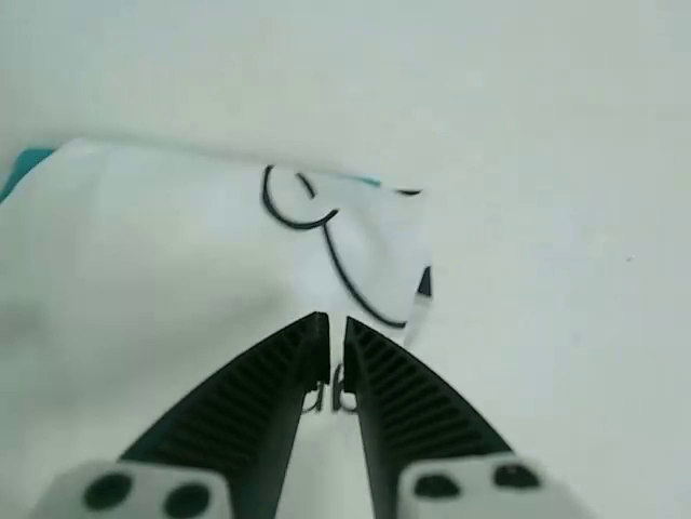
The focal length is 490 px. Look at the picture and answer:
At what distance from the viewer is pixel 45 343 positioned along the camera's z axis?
0.174 m

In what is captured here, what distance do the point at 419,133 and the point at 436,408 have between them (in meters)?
0.135

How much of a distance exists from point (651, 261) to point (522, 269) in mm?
65

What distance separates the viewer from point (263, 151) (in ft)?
0.629

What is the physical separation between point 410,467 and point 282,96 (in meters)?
0.155

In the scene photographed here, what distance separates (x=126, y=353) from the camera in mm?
177

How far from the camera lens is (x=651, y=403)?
22.8 centimetres

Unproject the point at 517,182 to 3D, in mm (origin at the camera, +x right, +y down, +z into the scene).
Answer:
(71, -34, 213)

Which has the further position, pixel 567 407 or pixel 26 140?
pixel 567 407

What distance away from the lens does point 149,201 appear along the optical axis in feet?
0.588

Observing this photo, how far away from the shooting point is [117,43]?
7.15 inches

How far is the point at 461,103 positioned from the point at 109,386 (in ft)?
0.579

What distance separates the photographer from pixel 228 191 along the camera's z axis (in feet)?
0.607

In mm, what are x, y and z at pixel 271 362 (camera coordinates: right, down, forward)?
(-19, 23, 111)

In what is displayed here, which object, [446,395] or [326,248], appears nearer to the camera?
[446,395]

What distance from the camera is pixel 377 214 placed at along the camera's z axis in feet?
0.651

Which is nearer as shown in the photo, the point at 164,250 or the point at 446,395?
the point at 446,395
